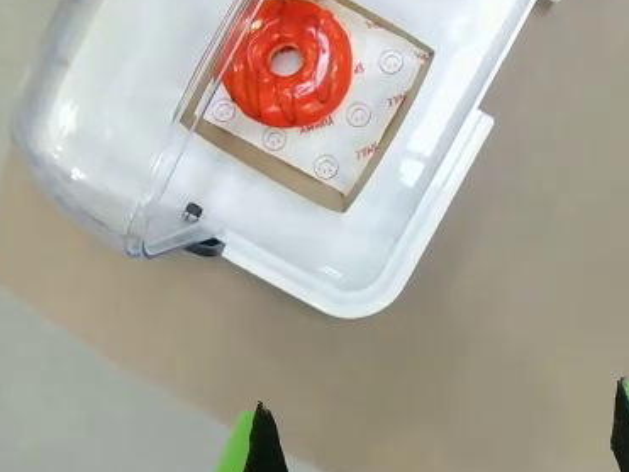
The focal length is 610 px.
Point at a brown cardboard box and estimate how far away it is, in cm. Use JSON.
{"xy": [300, 182], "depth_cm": 42.9}
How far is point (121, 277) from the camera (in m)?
0.456
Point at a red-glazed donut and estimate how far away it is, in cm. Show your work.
Pixel: (285, 24)
Edges: (264, 124), (322, 9)
Span in pixels = sqrt((322 - 264)^2 + (124 - 9)^2) = 129 px
Actual span ≈ 8.9 cm
Distance = focal length * actual span / span in pixels = 610 * 8.9 / 129 = 42.1 cm
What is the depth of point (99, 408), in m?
1.379
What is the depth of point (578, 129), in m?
0.452
